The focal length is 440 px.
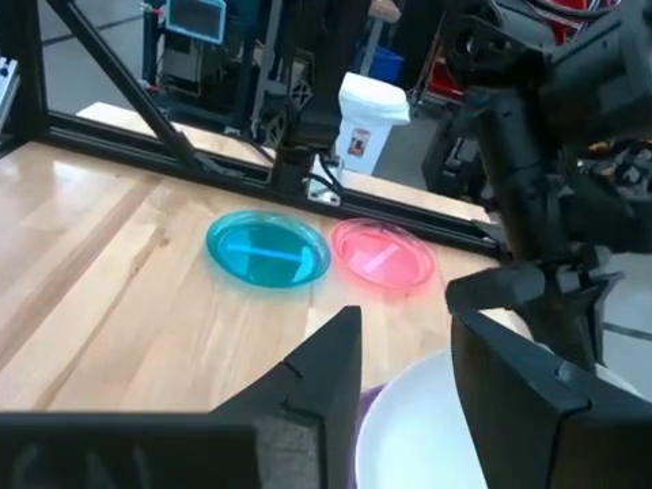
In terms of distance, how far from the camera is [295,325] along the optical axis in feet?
1.54

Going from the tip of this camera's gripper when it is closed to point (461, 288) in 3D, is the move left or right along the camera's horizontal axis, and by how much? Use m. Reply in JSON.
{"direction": "right", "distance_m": 0.065}

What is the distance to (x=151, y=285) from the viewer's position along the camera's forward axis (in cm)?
46.9

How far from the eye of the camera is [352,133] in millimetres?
2361

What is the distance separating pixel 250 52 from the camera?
108.81 inches

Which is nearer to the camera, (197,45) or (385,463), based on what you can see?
(385,463)

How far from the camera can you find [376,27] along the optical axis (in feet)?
9.68

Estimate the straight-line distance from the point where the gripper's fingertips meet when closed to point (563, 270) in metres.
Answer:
0.21

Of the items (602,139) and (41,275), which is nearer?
(602,139)

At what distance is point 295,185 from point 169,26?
2250 millimetres

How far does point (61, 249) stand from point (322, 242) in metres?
0.29

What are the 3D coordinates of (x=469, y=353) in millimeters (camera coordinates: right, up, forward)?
(30, -23, 88)

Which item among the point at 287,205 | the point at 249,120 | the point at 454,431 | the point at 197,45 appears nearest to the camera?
the point at 454,431

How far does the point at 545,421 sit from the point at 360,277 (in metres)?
0.51

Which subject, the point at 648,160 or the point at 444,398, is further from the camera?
the point at 648,160

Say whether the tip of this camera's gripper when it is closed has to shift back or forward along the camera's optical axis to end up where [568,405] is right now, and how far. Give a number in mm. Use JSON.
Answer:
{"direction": "back", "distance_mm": 51}

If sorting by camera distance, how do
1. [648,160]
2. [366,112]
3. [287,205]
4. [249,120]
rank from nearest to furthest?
[287,205]
[366,112]
[249,120]
[648,160]

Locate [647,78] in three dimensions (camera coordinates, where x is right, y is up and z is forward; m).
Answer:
(0.168, 0.087, 0.214)

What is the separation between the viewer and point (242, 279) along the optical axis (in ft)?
1.67

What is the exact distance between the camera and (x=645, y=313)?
2.40m

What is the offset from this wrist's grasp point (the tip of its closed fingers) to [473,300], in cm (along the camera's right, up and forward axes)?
(7.0, -1.5, 15.2)

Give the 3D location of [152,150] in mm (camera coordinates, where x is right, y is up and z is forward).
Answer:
(-255, 140, 670)

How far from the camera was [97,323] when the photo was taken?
1.359 feet

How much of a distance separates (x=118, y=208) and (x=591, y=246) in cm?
52.1

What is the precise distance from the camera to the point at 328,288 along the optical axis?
53.5 cm

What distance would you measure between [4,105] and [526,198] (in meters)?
0.63

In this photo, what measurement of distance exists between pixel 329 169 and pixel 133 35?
3.54m
